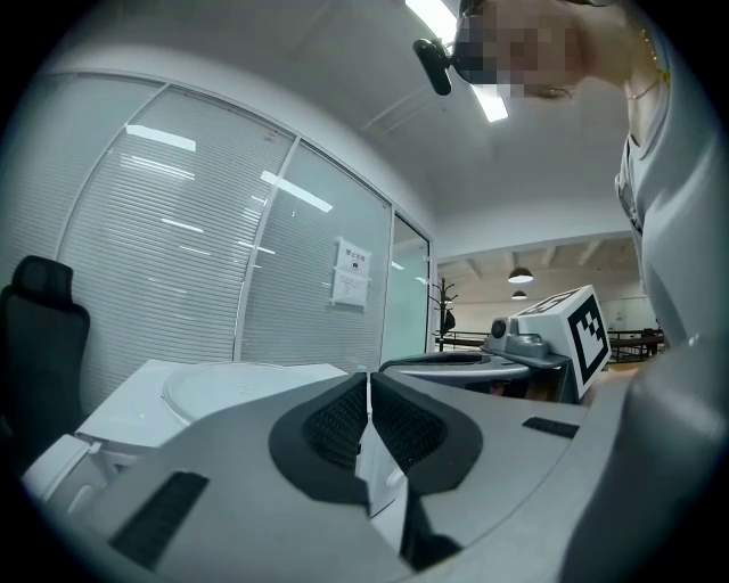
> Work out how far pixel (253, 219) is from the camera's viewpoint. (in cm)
Approximately 78.5 centimeters.
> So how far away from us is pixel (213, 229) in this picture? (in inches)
Estimated at 25.4 inches.
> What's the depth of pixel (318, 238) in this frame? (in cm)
Looks like 106.1 centimeters.
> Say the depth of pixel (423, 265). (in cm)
It's 211.4 centimeters away.
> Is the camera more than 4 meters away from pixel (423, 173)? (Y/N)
N
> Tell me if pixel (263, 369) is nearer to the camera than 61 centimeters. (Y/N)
Y
